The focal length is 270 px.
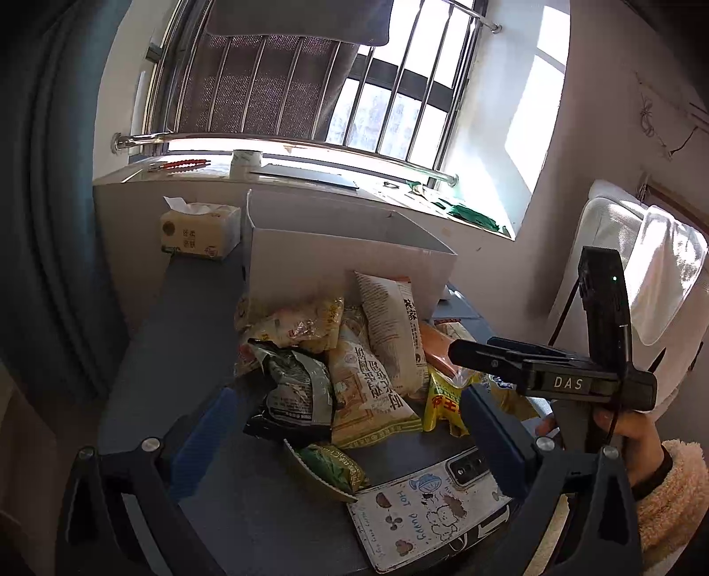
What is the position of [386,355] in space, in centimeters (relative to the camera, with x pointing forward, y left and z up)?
(27.4, -3.8, -5.0)

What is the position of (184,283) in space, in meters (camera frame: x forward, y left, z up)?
(0.356, 0.249, 0.036)

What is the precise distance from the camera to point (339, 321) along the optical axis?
0.27 m

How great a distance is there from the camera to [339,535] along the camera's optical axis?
0.494ft

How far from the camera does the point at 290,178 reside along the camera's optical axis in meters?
0.60

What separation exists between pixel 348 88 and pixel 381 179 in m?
0.40

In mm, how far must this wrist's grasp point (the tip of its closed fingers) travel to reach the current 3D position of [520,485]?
92

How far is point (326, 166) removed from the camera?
98.5 cm

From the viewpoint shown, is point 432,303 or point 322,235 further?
point 432,303

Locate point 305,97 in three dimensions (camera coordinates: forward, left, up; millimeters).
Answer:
(726, 152, 723)

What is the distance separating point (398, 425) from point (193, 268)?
1.263 feet

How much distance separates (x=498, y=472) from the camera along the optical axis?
0.07 meters

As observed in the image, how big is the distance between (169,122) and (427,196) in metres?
0.97

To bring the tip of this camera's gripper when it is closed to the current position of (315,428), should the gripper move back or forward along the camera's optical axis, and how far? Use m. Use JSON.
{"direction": "forward", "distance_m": 0.068}

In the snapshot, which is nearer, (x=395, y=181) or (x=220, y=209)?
(x=220, y=209)

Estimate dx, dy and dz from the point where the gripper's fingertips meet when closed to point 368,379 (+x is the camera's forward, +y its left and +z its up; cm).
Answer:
(9.7, -1.7, -2.7)

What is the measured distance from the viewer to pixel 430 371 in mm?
290

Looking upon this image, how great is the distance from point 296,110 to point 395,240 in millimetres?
657

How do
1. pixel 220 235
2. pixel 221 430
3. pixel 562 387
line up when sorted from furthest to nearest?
1. pixel 220 235
2. pixel 562 387
3. pixel 221 430

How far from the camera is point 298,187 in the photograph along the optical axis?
0.52m

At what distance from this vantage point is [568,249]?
0.81 meters

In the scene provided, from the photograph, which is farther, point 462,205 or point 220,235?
point 462,205

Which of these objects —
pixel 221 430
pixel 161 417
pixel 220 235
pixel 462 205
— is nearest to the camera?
pixel 221 430

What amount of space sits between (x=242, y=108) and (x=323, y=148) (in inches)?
13.29

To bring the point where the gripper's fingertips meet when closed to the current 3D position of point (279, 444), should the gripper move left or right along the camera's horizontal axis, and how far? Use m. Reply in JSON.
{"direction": "left", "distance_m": 0.059}

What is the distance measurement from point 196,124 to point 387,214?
783mm

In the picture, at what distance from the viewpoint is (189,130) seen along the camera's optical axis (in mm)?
689
